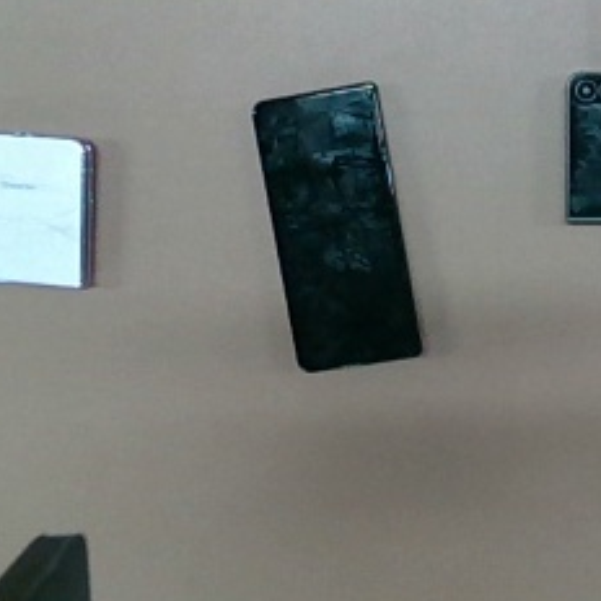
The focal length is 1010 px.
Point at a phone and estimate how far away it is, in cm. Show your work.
Position in the image: (325, 159)
Endpoints: (313, 94), (361, 364)
Apparent size = √((361 - 313)² + (364 - 94)²) = 274 px
Actual size ≈ 15.6 cm
Distance = focal length × actual size / apparent size = 1010 × 15.6 / 274 = 57.5 cm
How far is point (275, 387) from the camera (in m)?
0.59
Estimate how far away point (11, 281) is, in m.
0.58
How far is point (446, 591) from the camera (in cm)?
59.6
